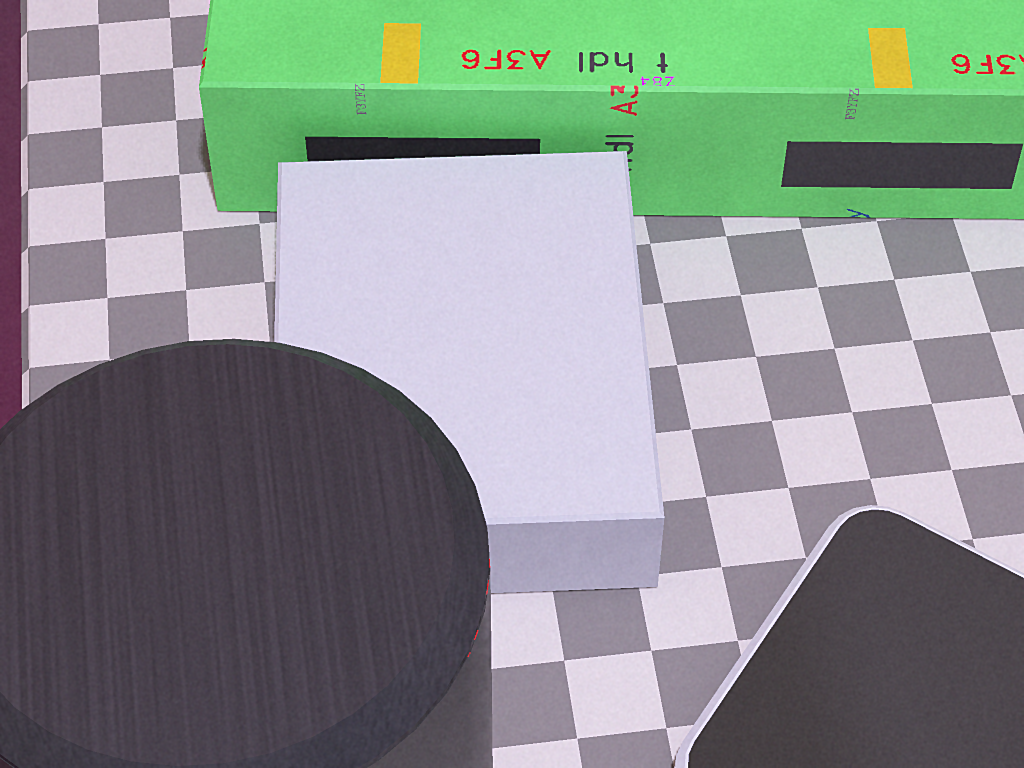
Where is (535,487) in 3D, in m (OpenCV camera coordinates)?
(0.004, 0.018, 0.389)

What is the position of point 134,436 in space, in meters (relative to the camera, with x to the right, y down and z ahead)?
(-0.045, 0.006, 0.274)

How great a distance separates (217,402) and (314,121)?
167 millimetres

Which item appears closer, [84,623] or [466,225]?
[84,623]

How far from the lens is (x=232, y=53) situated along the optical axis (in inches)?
17.06

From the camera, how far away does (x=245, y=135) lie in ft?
1.44

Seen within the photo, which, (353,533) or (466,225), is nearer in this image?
(353,533)

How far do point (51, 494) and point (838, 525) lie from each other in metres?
0.17

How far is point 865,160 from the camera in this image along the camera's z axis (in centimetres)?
44.3

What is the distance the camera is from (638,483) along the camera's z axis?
1.278 feet

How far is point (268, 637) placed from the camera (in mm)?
257

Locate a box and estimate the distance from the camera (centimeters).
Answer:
(495,339), 40.8 centimeters

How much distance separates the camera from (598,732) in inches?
15.24

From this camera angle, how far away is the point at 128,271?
44.8 cm

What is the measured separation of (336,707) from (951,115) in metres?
0.23

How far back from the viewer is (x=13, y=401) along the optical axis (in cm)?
139.3

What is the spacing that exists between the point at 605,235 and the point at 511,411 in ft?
0.14

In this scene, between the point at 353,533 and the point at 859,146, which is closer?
the point at 353,533
